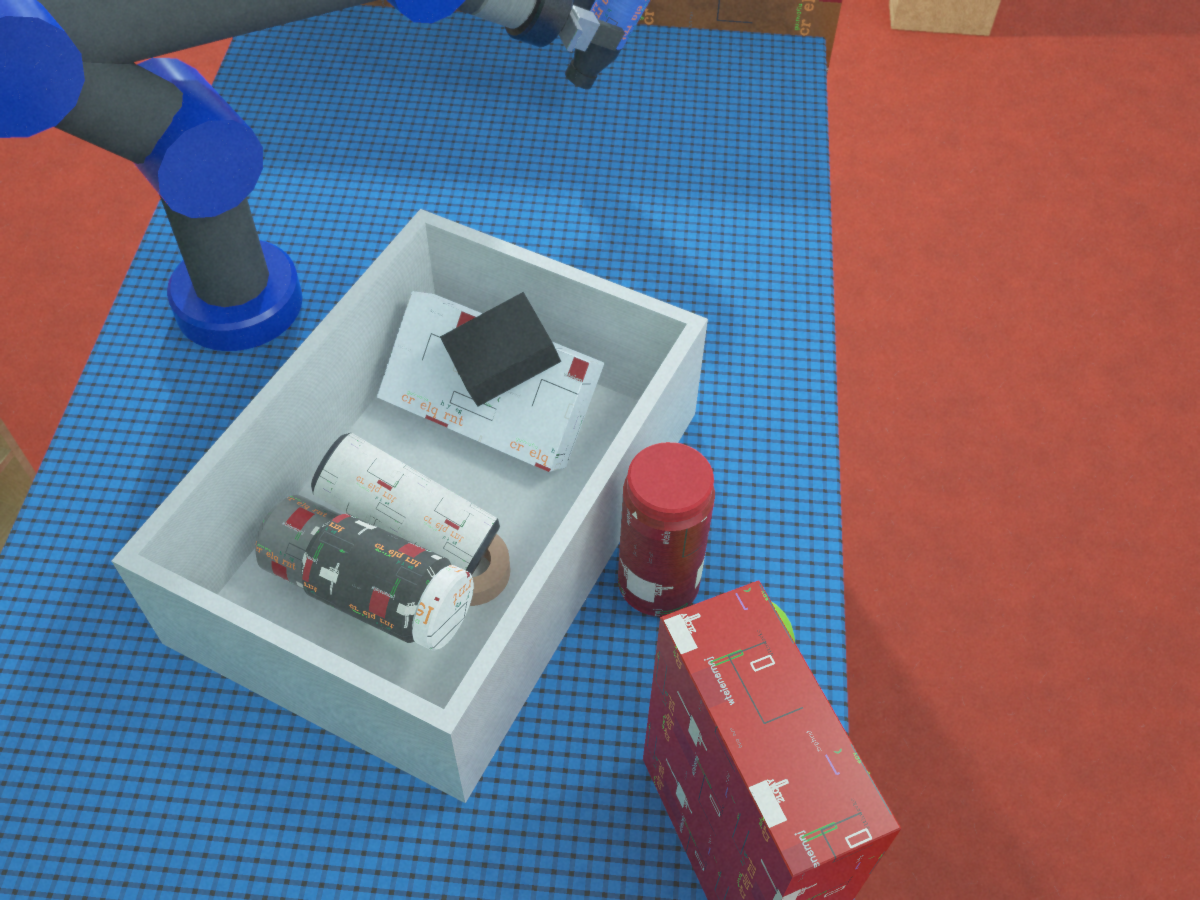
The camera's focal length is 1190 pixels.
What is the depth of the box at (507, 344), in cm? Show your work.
Real size ≈ 7.3 cm
Edges: (458, 371), (542, 326)
Apparent size = sqrt((542 - 458)^2 + (371 - 326)^2) = 95 px
Depth = focal length * real size / apparent size = 1190 * 7.3 / 95 = 91.4 cm
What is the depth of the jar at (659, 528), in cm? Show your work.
Real size ≈ 6.0 cm
Edges: (621, 526), (708, 531)
Apparent size = sqrt((708 - 621)^2 + (531 - 526)^2) = 87 px
Depth = focal length * real size / apparent size = 1190 * 6.0 / 87 = 82.1 cm
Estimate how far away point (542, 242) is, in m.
1.13
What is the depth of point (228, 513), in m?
0.87
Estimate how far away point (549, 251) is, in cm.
112.6
